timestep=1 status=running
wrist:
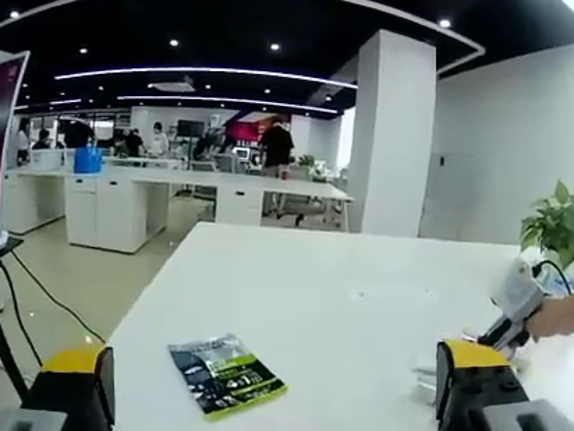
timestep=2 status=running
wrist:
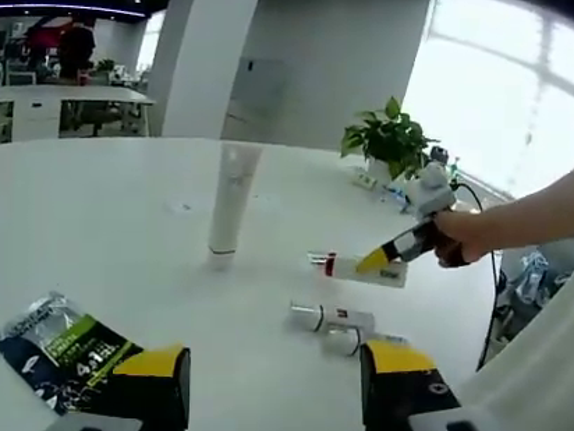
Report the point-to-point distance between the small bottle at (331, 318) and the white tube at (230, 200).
0.7 ft
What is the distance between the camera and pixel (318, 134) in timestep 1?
17.5 ft
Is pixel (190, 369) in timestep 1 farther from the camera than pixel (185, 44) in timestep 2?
no
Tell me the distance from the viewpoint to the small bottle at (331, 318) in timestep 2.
1.2 ft
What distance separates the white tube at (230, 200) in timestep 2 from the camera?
1.3 ft
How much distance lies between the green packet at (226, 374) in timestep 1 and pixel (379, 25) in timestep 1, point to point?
11.8 ft
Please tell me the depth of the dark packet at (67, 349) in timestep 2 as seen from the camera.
0.7 ft
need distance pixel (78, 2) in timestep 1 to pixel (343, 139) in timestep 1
15.3 ft
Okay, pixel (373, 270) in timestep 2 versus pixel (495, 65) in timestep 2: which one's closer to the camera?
pixel (373, 270) in timestep 2
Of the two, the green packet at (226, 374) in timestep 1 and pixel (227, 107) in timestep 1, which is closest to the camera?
the green packet at (226, 374) in timestep 1
